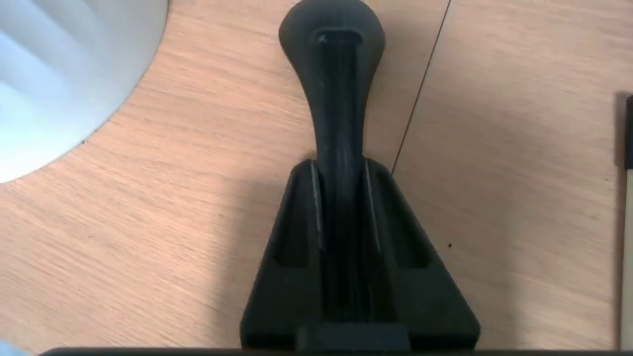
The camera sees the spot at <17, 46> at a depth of 5 in.
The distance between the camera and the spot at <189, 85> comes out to 6 in.
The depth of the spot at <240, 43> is 6 in.
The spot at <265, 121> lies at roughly 6 in from the camera.
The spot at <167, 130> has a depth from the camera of 6 in.
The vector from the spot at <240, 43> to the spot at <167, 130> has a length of 2 in.
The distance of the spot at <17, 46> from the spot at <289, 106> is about 4 in.
